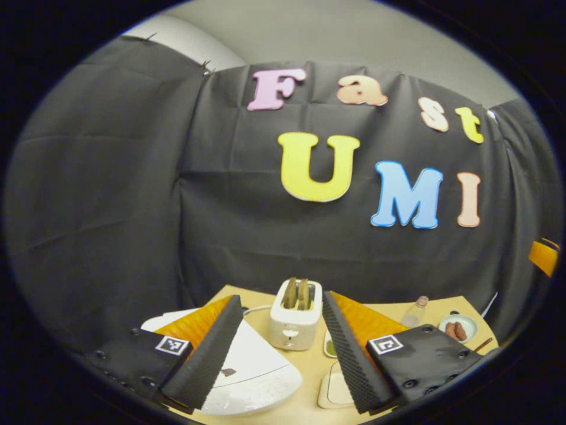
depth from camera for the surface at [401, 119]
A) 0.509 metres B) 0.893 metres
A) 0.509 metres
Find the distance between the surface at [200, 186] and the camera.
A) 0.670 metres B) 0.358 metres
A) 0.670 metres
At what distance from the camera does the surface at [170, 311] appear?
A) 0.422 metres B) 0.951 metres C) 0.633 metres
C) 0.633 metres
